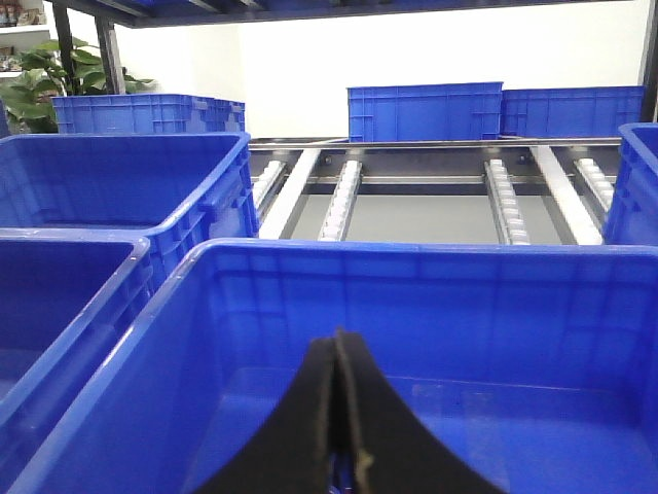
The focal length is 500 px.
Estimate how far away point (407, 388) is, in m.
0.52
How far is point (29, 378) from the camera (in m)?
0.35
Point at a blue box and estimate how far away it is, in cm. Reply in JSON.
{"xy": [565, 112], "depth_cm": 167.3}
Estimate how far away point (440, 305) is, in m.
0.48
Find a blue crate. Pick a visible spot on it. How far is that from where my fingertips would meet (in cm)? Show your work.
Where the fingertips would meet: at (338, 374), depth ≈ 11.7 cm
Blue crate: at (439, 112), depth ≈ 142.1 cm
Ahead = object depth - fingertip depth = 142.1 - 11.7 = 130.4 cm
Right of the fingertips ≈ 31.5 cm
Down from the fingertips ≈ -37.5 cm
Distance = sqrt(ahead^2 + right^2 + down^2) = sqrt(130.4^2 + 31.5^2 + (-37.5)^2) = 139.3 cm
